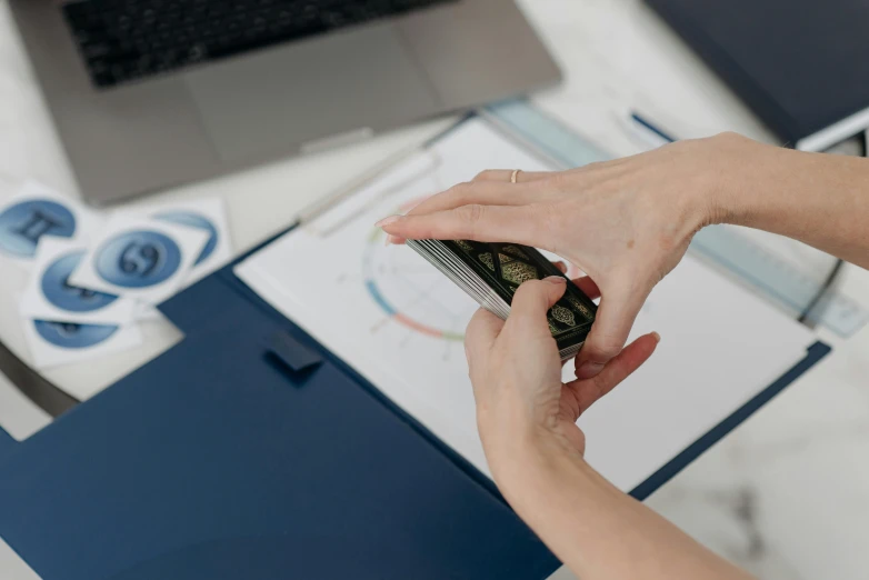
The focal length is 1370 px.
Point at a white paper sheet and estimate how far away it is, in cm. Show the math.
Pixel: (436, 316)
Edge pixels: (258, 253), (769, 382)
Span in the image = √((769 − 258)² + (382 − 253)²) = 527 px
Physical span ≈ 28.4 cm
Distance = focal length × physical span / span in the image = 1370 × 28.4 / 527 = 73.8 cm
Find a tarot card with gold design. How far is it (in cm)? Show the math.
Pixel: (506, 278)
Edge pixels: (410, 240), (590, 325)
Span in the image = √((590 − 410)² + (325 − 240)²) = 199 px
Physical span ≈ 9.3 cm
Distance = focal length × physical span / span in the image = 1370 × 9.3 / 199 = 64.0 cm
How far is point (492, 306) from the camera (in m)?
0.638
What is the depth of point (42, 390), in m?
0.724
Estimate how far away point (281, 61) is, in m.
0.851
